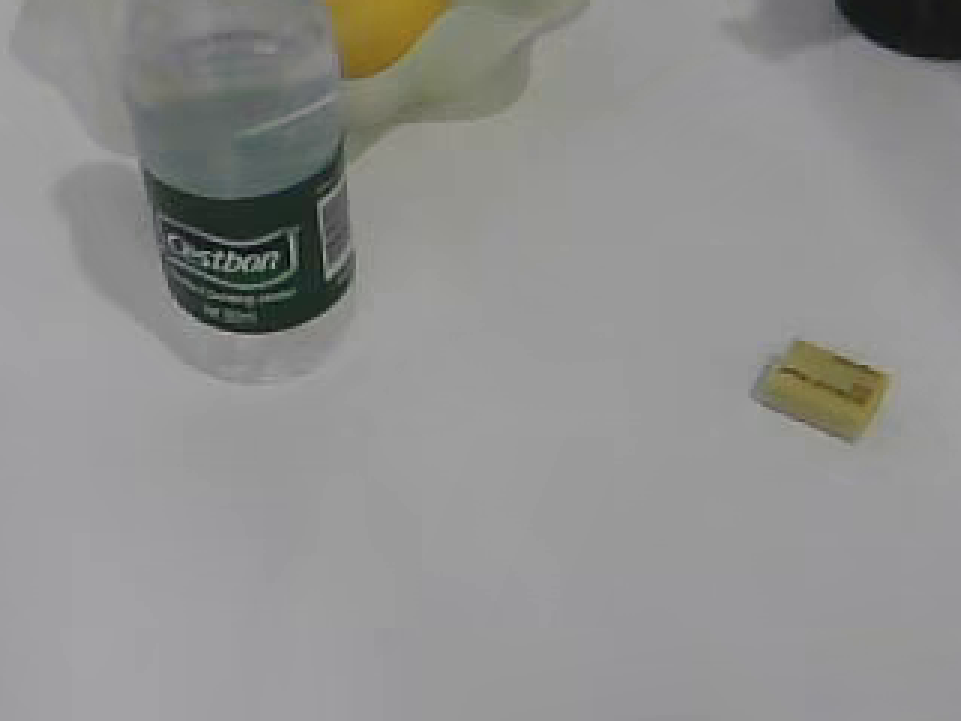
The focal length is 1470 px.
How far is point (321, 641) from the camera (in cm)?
40.8
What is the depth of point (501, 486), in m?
0.440
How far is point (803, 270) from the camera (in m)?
0.491
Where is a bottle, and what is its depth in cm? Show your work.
Pixel: (226, 40)
Edges: (135, 131), (339, 102)
Span in the image = sqrt((339 - 135)^2 + (131 - 102)^2) = 206 px
Actual span: about 5.6 cm
Distance from the camera = focal length * actual span / span in the image = 1470 * 5.6 / 206 = 40.0 cm
